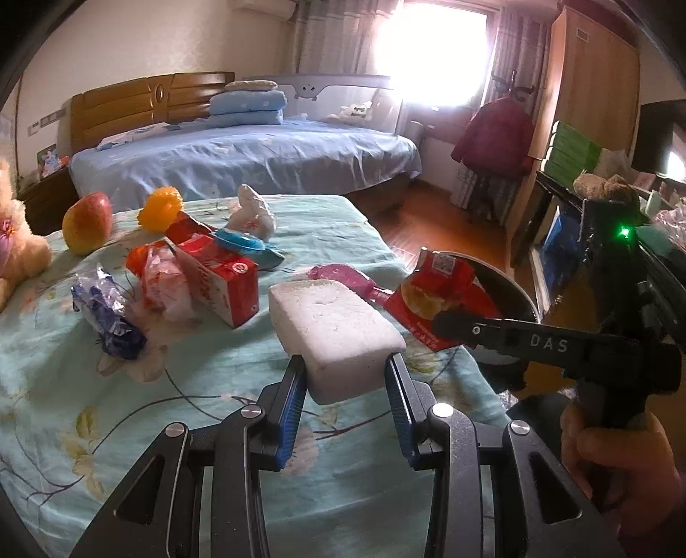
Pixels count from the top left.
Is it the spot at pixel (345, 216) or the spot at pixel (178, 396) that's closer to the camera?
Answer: Measured from the camera, the closer of the spot at pixel (345, 216) and the spot at pixel (178, 396) is the spot at pixel (178, 396).
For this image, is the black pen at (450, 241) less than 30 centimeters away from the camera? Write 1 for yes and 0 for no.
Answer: There isn't a black pen in this view.
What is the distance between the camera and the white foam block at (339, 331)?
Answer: From the lens, the white foam block at (339, 331) is about 12.0 centimeters away.
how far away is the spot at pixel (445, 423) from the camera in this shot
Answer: The spot at pixel (445, 423) lies at roughly 6.8 centimeters from the camera.
